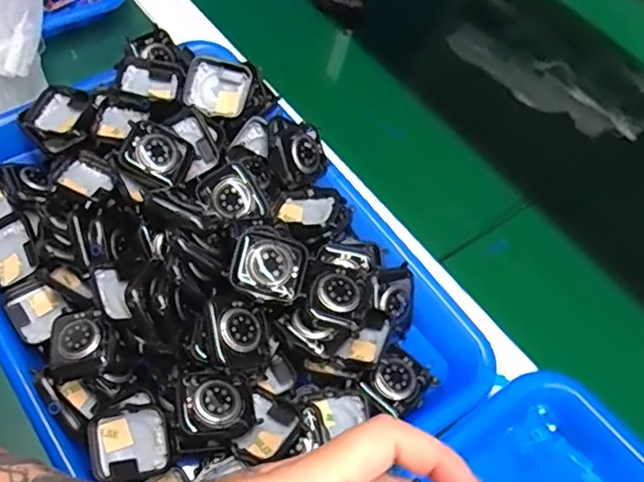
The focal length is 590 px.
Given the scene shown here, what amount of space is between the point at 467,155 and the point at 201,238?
0.86m

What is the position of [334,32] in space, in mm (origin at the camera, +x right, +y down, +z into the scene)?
(10, -290, 892)

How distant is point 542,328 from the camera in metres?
1.15

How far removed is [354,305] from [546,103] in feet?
1.85

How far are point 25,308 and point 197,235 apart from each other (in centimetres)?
11.6

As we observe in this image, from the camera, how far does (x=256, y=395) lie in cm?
32.4

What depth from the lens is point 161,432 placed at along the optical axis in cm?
29.0

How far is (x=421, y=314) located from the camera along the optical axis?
1.255 ft

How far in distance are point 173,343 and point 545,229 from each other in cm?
93.7

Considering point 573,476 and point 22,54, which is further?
point 22,54

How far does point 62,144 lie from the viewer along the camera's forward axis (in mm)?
368

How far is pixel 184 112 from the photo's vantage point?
378 millimetres

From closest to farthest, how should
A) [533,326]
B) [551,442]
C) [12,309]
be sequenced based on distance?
[12,309]
[551,442]
[533,326]

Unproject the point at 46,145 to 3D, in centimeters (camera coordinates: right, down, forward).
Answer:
(-17.9, -6.2, 36.8)

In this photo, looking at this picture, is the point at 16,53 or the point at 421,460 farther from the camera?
the point at 16,53

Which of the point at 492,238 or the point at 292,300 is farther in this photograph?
the point at 492,238

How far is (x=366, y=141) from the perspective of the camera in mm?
1048

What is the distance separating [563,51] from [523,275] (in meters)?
0.51

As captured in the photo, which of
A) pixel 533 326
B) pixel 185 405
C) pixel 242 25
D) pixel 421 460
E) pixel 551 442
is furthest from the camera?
pixel 533 326

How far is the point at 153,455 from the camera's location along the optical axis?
287 mm

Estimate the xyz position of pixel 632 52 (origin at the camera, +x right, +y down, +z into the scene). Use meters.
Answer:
(0.311, -0.188, 0.701)

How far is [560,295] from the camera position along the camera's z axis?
1.14 metres

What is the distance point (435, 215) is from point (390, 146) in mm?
169
